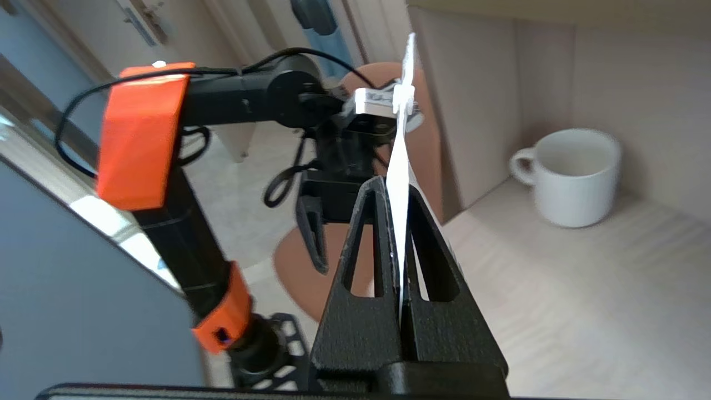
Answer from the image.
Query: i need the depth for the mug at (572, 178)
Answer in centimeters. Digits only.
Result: 40.4
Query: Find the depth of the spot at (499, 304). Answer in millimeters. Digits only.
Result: 432
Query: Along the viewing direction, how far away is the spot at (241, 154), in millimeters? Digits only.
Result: 2266
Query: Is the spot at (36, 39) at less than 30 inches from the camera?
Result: no
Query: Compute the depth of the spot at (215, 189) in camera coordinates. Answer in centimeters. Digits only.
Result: 217.3
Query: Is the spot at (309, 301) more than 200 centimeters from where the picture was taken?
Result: no
